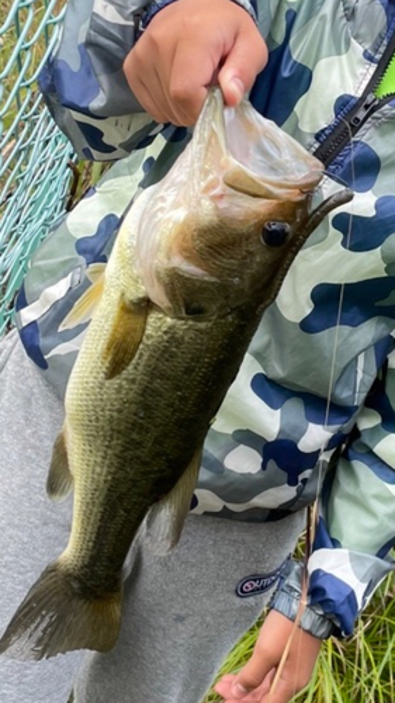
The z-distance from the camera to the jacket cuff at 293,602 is 1.51 metres.
